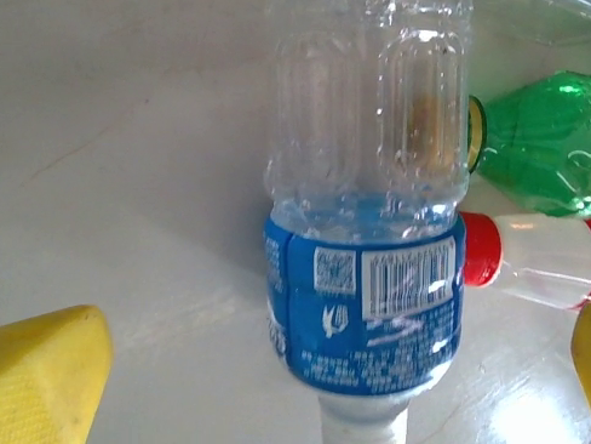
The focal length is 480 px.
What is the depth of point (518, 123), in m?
0.18
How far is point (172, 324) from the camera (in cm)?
16.5
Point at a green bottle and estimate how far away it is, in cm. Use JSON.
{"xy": [575, 143], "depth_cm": 17.4}
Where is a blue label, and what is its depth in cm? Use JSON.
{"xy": [365, 317], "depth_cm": 12.8}
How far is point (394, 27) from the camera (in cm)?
12.5
